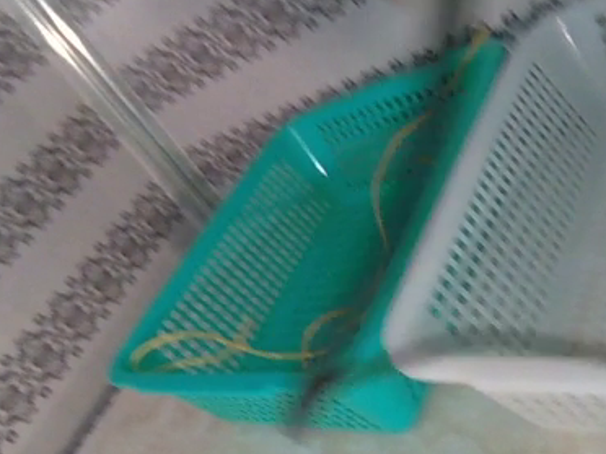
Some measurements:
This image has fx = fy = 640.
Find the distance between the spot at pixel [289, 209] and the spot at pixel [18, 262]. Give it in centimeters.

Around 32.2 cm.

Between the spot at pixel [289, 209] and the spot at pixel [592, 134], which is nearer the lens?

The spot at pixel [592, 134] is the nearer one.

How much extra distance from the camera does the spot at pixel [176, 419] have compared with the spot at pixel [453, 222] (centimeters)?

Estimated 19.9 cm.

